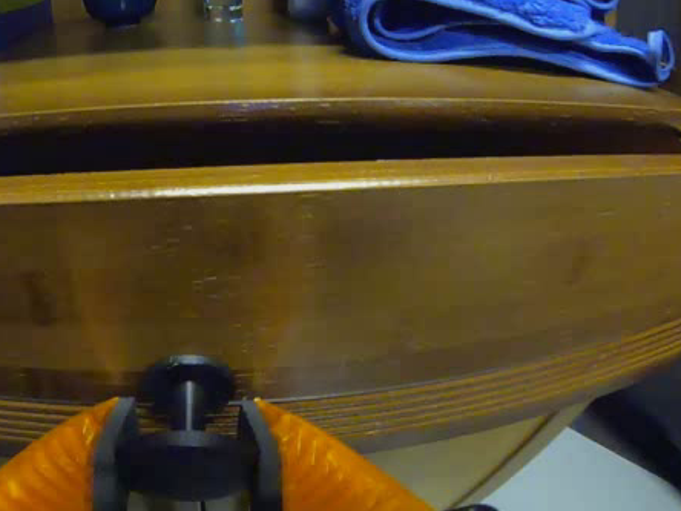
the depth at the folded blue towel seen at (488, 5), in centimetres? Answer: 19.9 cm.
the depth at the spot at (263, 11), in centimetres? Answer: 42.6 cm.
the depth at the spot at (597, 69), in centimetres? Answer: 22.4 cm.
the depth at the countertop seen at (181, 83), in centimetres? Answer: 15.8 cm.
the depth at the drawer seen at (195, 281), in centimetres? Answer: 12.2 cm.
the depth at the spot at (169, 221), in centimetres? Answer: 11.0 cm.
